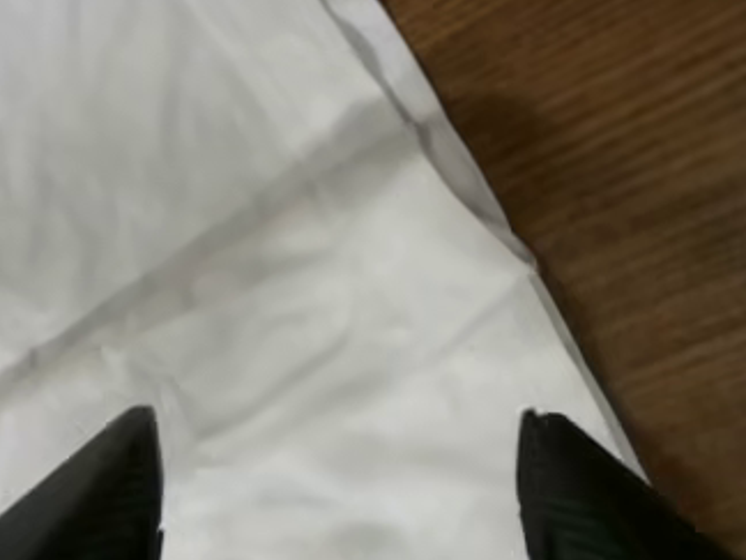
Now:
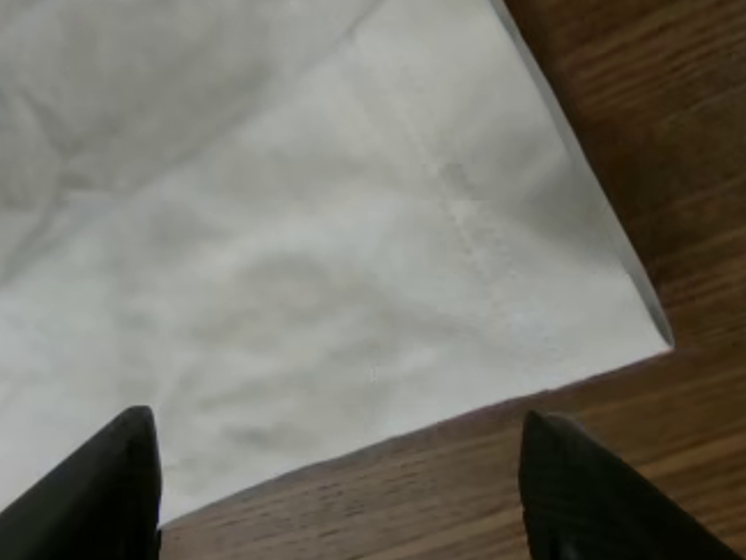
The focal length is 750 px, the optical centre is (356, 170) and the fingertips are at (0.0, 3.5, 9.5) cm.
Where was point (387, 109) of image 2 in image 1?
[471, 408]
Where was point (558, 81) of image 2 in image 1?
[614, 397]
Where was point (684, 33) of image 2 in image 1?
[718, 365]
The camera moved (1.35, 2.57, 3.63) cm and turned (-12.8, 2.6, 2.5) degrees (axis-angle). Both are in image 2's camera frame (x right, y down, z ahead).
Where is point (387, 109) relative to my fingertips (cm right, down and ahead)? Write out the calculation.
Match in image 1: (471, 408)
Lens distortion: small
Without the rotation = (471, 408) rotated by (12.8, -2.6, -2.5) degrees = (438, 228)
Disparity in y = 228 - 109 = 119 px
Pixels from centre = 228 - 170 = 58 px
Depth = (focal length * move down - pixels from centre * move ahead) / disparity = (750 * 2.57 - 58 * 3.63) / 119 = (1927.5 - 210.54) / 119 = 1716.96 / 119 = 14.4 cm
Right of the camera = (x - centre x) * depth / focal length = (387 - 356) * 14.4 / 750 = 0.6 cm
Down from the camera = (y - centre y) * depth / focal length = (109 - 170) * 14.4 / 750 = -1.2 cm
Offset = (right, down, depth) - fingertips = (0.6, -1.2, 14.4) - (0.0, 3.5, 9.5) = (0.6, -4.7, 4.9) cm
Would the fingertips close on that exact spot? no
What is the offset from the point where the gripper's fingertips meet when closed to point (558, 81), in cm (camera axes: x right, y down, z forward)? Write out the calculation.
Match in image 1: (614, 397)
Lens distortion: small
Without the rotation = (614, 397) rotated by (12.8, -2.6, -2.5) degrees = (573, 211)
Disparity in y = 211 - 81 = 130 px
Pixels from centre = 211 - 170 = 41 px
Depth = (focal length * move down - pixels from centre * move ahead) / disparity = (750 * 2.57 - 41 * 3.63) / 130 = (1927.5 - 148.83) / 130 = 1778.67 / 130 = 13.7 cm
Right of the camera = (x - centre x) * depth / focal length = (558 - 356) * 13.7 / 750 = 3.7 cm
Down from the camera = (y - centre y) * depth / focal length = (81 - 170) * 13.7 / 750 = -1.6 cm
Offset = (right, down, depth) - fingertips = (3.7, -1.6, 13.7) - (0.0, 3.5, 9.5) = (3.7, -5.1, 4.2) cm
Would the fingertips close on that exact spot? no
